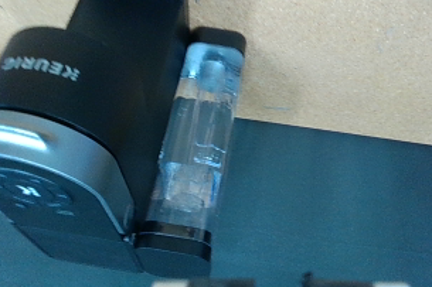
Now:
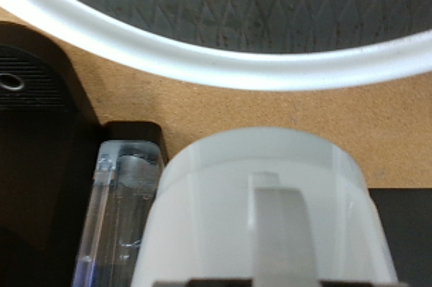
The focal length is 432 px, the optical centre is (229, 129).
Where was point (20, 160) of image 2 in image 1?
[125, 34]
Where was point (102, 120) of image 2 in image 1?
[193, 24]
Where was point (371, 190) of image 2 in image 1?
[429, 147]
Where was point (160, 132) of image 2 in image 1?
[245, 45]
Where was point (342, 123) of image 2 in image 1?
[426, 61]
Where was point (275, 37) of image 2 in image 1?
out of view
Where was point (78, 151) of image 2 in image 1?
[175, 40]
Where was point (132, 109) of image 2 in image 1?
[225, 14]
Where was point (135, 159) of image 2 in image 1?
[219, 65]
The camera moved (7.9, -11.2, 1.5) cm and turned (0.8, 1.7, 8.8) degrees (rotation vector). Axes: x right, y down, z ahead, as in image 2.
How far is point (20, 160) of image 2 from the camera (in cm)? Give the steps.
Same point in image 1: (125, 34)
Lens distortion: small
Corrected for the turn = (125, 34) rotated by (-0.8, -1.7, -8.8) degrees = (99, 58)
Shift in y = 58 − 160 = -102 px
Pixels from centre = 58 − 129 = -71 px
Depth = (focal length × move down − pixels from centre × move ahead) ÷ shift = (432 × (-11.2) − (-71) × 1.5) ÷ (-102) = (-4838.4 − (-106.5)) ÷ (-102) = -4731.9 ÷ (-102) = 46.4 cm
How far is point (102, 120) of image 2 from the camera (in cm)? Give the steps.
Same point in image 1: (193, 24)
Lens distortion: small
Corrected for the turn = (193, 24) rotated by (-0.8, -1.7, -8.8) degrees = (165, 38)
Shift in y = 38 − 120 = -82 px
Pixels from centre = 38 − 129 = -91 px
Depth = (focal length × move down − pixels from centre × move ahead) ÷ shift = (432 × (-11.2) − (-91) × 1.5) ÷ (-82) = (-4838.4 − (-136.5)) ÷ (-82) = -4701.9 ÷ (-82) = 57.3 cm
